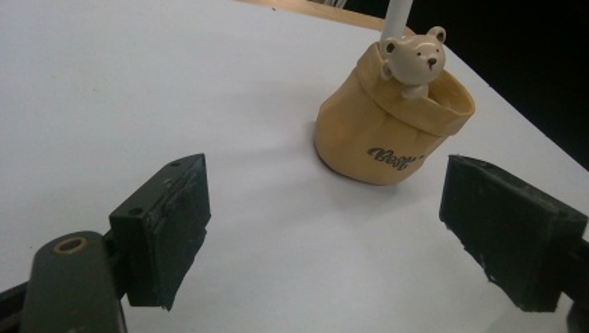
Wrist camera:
What's the tan bear-shaped cup's width, in centimetres?
Answer: 9.4 centimetres
